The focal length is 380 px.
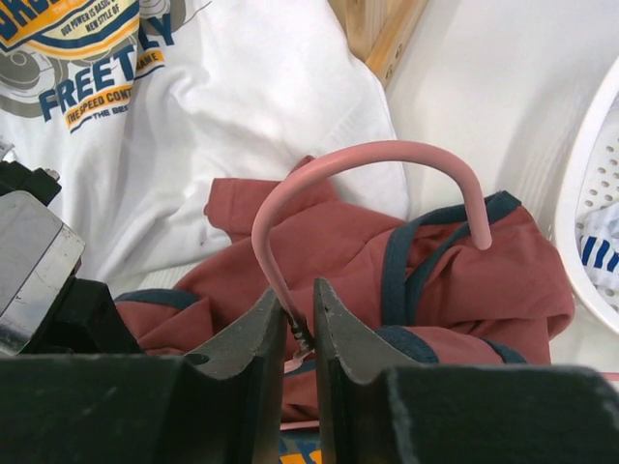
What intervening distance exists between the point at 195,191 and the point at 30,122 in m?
0.148

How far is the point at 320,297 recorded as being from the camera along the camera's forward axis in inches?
4.76

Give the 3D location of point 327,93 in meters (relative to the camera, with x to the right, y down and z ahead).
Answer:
(0.015, -0.115, 0.307)

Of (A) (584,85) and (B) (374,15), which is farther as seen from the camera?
(A) (584,85)

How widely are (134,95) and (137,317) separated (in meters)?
0.191

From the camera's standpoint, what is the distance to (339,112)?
303 millimetres

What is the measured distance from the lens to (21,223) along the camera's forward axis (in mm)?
101

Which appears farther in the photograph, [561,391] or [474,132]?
[474,132]

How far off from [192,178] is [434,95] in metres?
0.245

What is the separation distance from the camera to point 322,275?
264 millimetres

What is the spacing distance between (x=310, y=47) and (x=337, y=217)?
148mm

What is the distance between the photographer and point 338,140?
0.302m

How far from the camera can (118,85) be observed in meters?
0.301

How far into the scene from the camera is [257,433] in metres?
0.060

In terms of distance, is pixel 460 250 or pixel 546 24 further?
pixel 546 24

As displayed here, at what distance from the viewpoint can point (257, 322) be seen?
0.323ft

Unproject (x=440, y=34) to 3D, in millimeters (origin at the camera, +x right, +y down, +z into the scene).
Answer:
(131, -202, 376)
